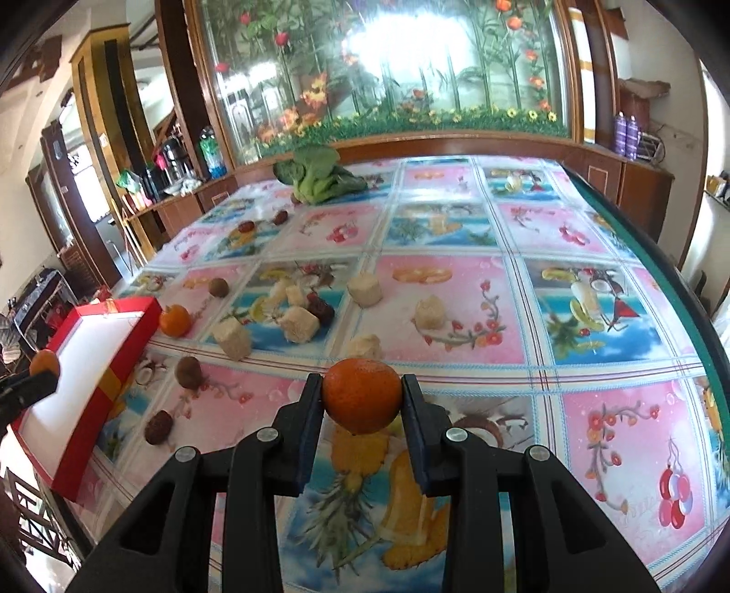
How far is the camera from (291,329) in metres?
0.204

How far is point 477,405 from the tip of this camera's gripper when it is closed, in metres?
0.071

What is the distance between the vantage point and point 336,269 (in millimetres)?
278

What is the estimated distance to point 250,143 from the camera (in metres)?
1.230

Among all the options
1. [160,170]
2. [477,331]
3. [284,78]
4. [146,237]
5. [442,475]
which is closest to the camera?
[442,475]

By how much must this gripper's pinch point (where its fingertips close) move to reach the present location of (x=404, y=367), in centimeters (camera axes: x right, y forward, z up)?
(2.6, 4.9, -0.1)

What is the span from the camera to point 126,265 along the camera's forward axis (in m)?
2.705

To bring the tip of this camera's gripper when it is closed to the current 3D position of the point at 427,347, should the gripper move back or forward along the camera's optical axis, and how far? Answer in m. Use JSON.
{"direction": "forward", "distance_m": 0.057}

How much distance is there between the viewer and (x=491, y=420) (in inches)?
5.41

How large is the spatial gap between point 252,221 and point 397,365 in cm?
35.9

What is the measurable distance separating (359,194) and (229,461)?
44.8cm

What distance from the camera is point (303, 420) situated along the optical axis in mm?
87

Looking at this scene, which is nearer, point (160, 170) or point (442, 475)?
point (442, 475)

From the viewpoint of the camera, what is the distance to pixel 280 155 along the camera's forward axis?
1.217 metres

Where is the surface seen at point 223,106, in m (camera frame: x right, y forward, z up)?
(-0.739, 1.083, 1.082)

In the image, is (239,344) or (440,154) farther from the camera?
(440,154)

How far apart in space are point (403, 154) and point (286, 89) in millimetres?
666

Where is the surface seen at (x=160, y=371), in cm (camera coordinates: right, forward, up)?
(-19.1, 21.3, -5.9)

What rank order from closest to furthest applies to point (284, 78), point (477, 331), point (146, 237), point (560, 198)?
point (477, 331)
point (560, 198)
point (284, 78)
point (146, 237)

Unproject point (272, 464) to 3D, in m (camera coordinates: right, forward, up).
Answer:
(-0.025, 0.068, -0.044)

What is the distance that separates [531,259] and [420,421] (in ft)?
0.743

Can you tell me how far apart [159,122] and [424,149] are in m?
2.003

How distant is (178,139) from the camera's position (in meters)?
1.288

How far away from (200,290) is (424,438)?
325 millimetres

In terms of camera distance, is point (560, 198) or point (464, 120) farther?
point (464, 120)

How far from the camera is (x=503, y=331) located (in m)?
0.183

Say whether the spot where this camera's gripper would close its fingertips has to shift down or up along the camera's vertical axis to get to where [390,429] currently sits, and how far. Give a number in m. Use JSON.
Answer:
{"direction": "down", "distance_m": 0.031}
